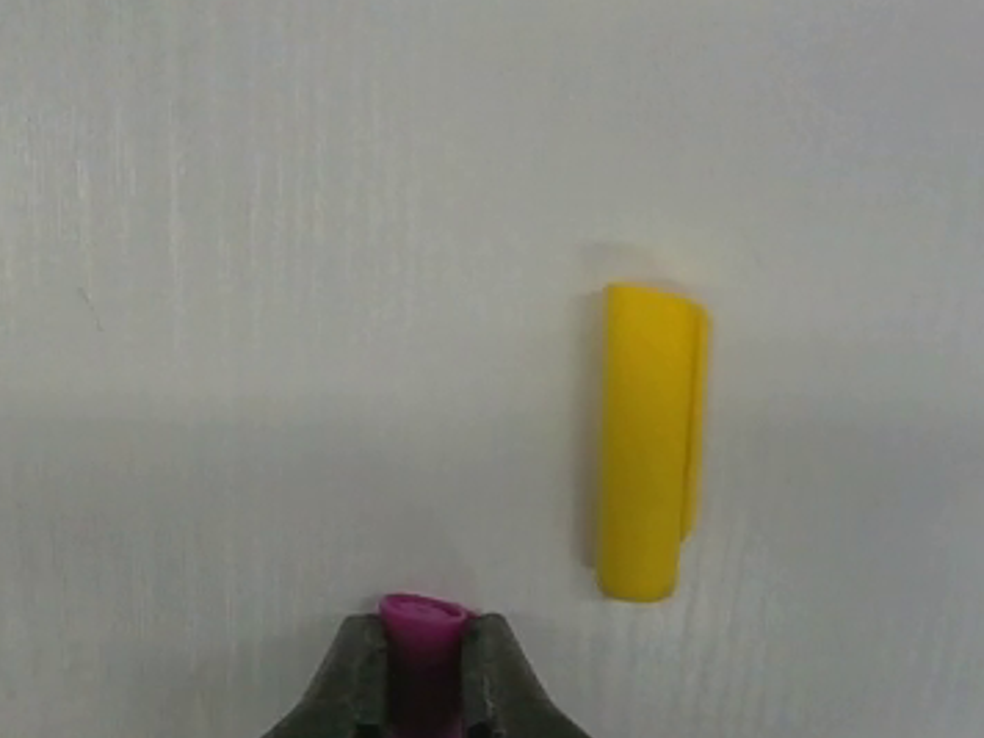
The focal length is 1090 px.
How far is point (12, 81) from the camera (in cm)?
12.2
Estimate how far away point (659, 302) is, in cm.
12.9
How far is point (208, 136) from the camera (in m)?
0.126
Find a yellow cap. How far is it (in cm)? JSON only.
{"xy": [656, 330], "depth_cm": 13.0}
